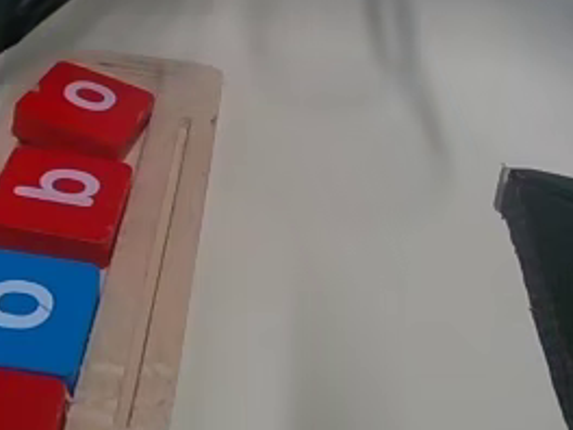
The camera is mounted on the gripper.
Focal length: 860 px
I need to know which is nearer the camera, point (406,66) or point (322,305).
Point (322,305) is closest.
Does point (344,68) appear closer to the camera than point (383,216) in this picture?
no
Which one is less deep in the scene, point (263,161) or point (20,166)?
Looks like point (20,166).
